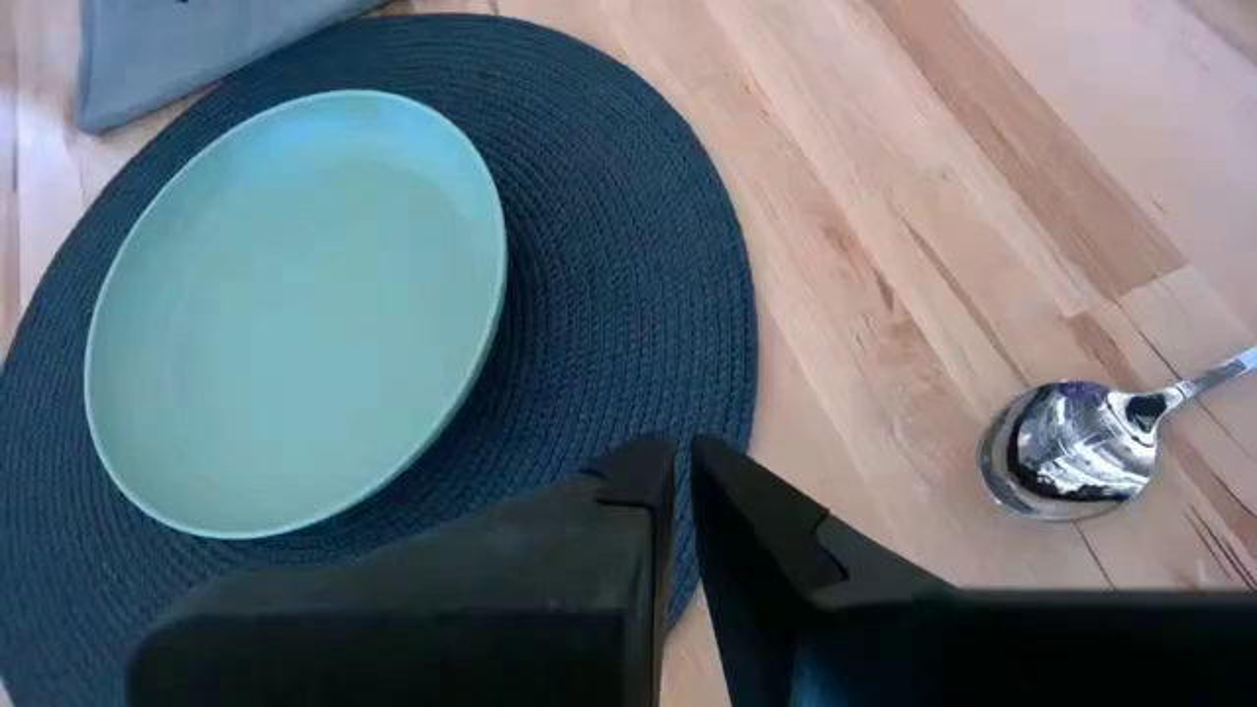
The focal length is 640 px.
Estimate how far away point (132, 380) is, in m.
0.28
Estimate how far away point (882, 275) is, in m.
0.24
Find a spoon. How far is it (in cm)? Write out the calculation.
Position in the image: (1079, 436)
Endpoints: (1114, 389), (1134, 497)
Span in the image = sqrt((1134 - 1114)**2 + (497 - 389)**2) = 110 px
Physical span ~ 3.5 cm
Depth = focal length * physical span / span in the image = 640 * 3.5 / 110 = 20.4 cm
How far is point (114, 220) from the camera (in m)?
0.34
